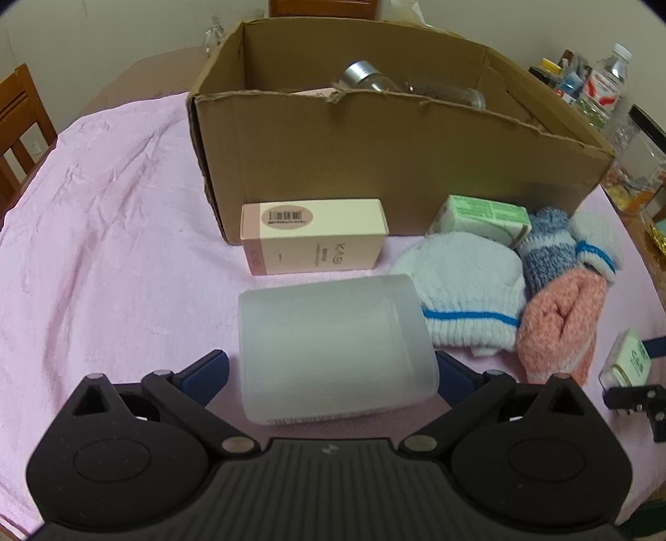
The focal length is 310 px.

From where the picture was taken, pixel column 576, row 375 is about 5 inches away.
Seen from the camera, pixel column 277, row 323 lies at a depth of 5 inches.
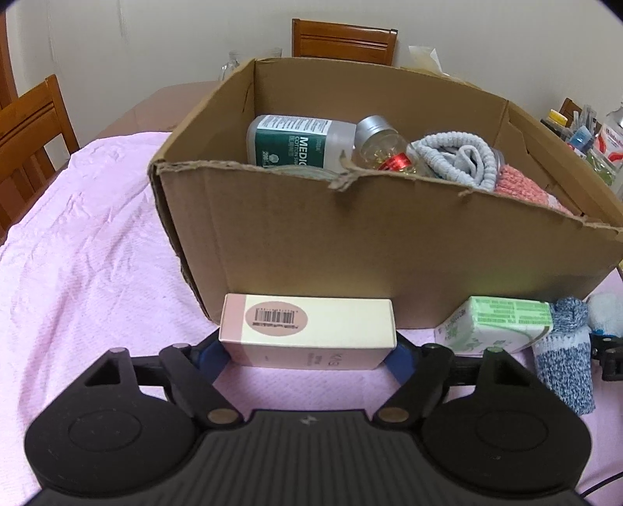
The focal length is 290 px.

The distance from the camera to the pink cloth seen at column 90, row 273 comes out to 7 inches.
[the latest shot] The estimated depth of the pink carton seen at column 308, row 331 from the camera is 5 inches.
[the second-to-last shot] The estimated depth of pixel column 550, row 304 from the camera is 5 inches.
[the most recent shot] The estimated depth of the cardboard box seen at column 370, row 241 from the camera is 4 inches.
